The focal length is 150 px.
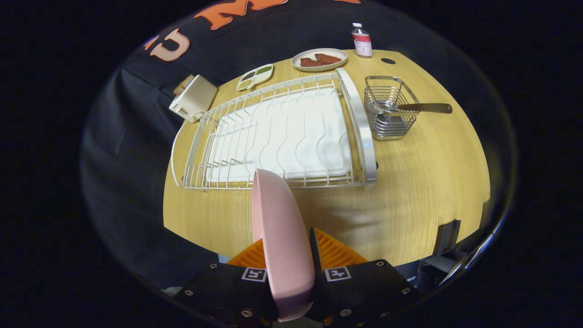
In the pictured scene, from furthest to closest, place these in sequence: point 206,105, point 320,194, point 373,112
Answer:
point 206,105
point 320,194
point 373,112

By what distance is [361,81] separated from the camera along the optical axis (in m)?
0.288

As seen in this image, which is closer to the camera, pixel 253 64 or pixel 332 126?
pixel 332 126

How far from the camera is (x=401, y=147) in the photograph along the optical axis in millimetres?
211

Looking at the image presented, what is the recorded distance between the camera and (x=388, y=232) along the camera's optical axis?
180 mm

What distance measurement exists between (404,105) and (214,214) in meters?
0.458

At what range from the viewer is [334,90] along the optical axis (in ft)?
0.935

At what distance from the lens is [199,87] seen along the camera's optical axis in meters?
0.413

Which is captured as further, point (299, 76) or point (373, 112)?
point (299, 76)

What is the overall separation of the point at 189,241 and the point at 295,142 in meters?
0.484

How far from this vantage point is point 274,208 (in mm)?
96

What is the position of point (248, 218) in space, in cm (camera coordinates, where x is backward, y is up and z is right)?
(-27.9, -11.5, -9.5)

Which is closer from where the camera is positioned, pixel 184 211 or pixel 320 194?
pixel 320 194

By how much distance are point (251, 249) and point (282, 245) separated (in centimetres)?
3.8

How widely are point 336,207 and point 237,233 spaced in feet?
0.717

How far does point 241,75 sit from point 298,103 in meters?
0.555

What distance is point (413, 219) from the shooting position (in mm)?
168

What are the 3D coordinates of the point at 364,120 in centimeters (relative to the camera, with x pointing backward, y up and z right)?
(-13.4, 5.7, 7.1)

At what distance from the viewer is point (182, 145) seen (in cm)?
51.0

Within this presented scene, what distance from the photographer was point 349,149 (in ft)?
0.795

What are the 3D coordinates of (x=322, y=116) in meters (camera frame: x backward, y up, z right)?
(-0.280, 0.123, 0.054)

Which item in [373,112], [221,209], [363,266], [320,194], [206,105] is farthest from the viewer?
[206,105]

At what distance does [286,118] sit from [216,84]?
69.7 cm
